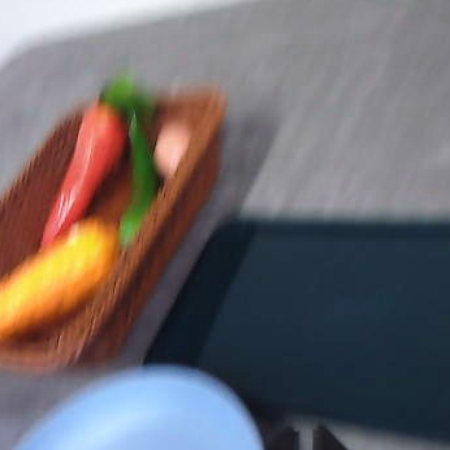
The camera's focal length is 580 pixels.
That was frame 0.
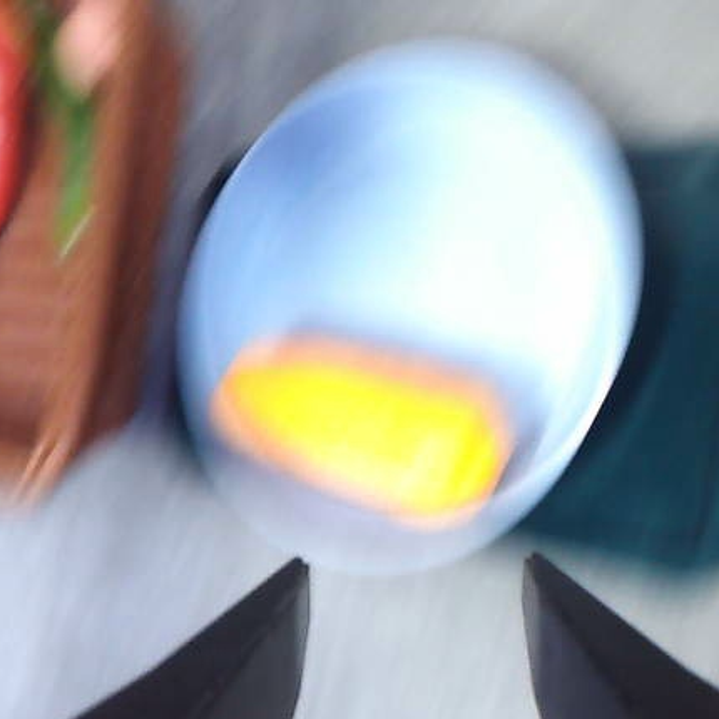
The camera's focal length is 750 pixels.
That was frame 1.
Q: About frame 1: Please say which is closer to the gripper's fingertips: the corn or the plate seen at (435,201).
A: corn
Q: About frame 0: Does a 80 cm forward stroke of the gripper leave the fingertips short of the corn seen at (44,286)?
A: no
